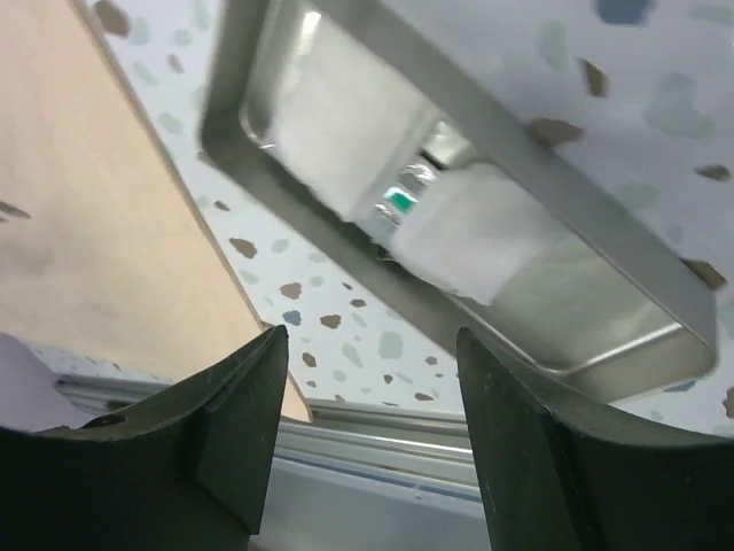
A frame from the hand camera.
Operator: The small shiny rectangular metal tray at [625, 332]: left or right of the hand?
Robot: right
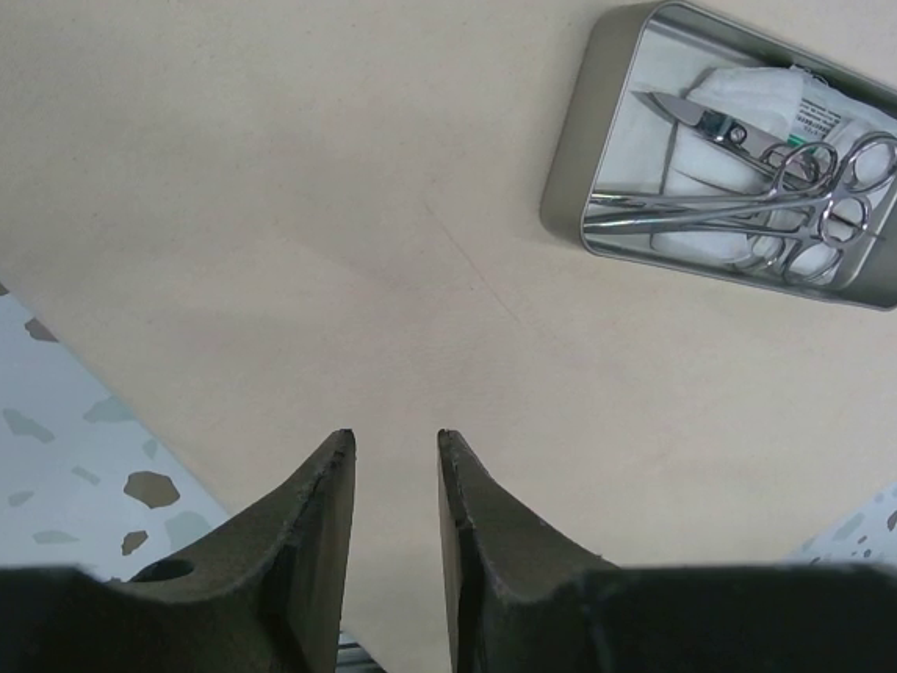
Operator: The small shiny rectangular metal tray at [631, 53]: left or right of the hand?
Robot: right
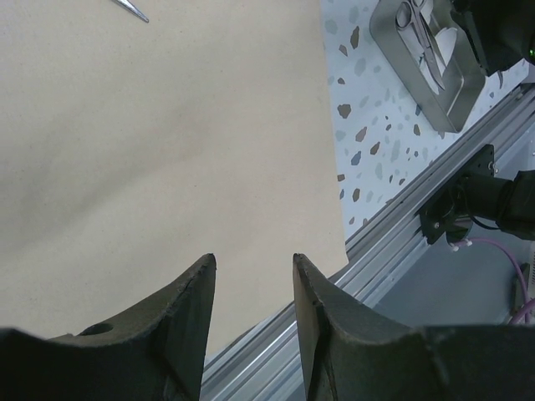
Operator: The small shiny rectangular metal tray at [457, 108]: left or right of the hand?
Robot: right
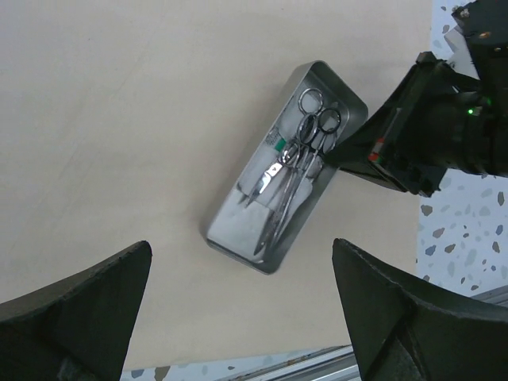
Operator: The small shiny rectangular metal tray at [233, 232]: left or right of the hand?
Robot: left
